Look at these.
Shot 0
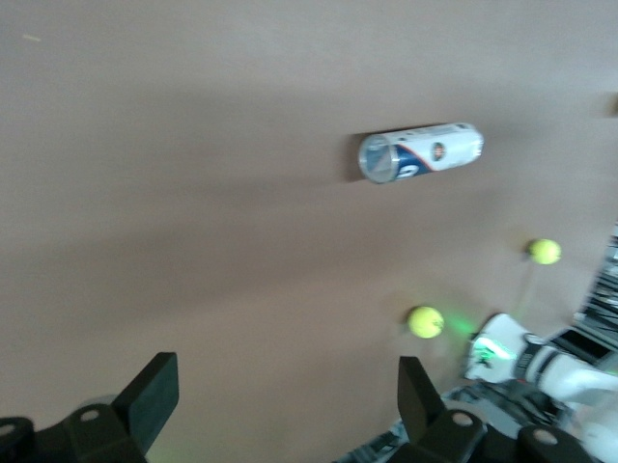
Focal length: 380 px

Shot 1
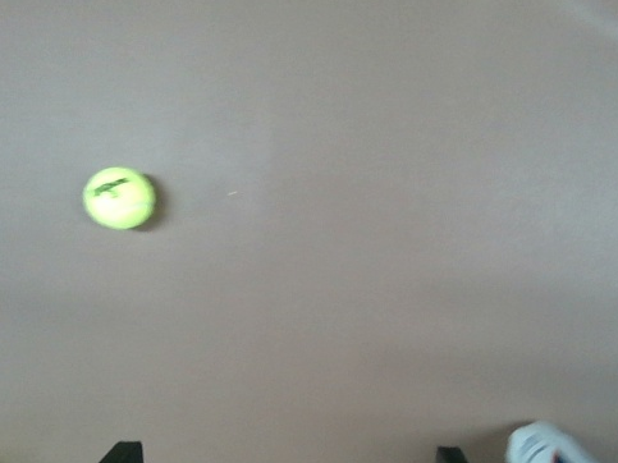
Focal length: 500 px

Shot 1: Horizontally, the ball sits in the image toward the left.
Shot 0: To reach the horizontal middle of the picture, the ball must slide left.
